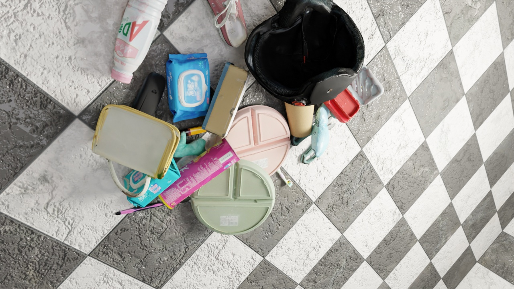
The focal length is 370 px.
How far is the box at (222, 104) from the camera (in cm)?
87.3
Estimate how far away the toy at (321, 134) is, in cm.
105.5
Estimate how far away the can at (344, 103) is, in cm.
109.1
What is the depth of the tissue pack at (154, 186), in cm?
84.6
